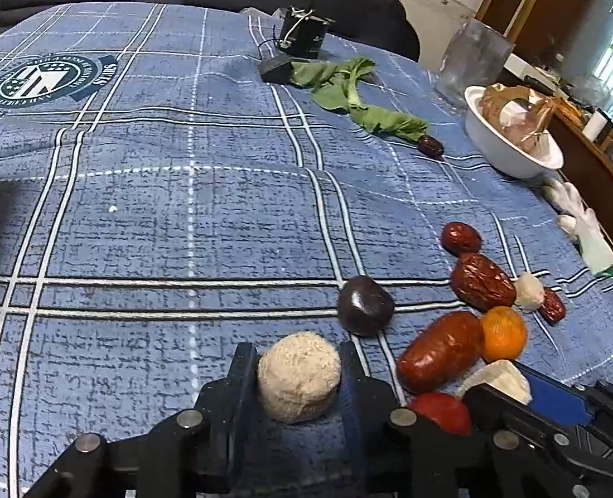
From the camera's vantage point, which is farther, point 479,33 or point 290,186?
point 479,33

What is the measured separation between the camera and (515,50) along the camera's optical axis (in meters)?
0.858

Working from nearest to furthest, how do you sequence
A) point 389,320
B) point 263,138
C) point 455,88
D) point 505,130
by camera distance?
point 389,320
point 263,138
point 505,130
point 455,88

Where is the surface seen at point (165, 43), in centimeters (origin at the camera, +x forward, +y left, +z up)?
(31.5, 15.6, 23.4)

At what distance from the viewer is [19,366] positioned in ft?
0.290

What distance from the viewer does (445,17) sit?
1.200 m

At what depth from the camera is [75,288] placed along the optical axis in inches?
4.65

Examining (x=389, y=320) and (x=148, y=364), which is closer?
(x=148, y=364)

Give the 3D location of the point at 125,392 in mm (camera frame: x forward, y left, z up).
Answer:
(101, 63, -50)

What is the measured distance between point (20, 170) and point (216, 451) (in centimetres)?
18.9

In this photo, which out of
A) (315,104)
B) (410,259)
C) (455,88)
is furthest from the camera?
(455,88)

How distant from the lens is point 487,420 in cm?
11.3

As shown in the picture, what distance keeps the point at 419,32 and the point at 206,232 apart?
5.091 ft

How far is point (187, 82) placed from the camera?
25.7 cm

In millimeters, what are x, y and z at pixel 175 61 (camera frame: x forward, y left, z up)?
(285, 128, 188)

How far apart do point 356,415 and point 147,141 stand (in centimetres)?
19.2

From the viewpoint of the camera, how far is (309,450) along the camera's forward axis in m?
0.109

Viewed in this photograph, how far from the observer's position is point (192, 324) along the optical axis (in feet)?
0.420

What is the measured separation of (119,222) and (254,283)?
7.2 cm

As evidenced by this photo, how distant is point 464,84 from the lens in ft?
1.385

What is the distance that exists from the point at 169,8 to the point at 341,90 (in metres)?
0.352

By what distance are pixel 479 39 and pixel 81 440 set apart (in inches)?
21.78
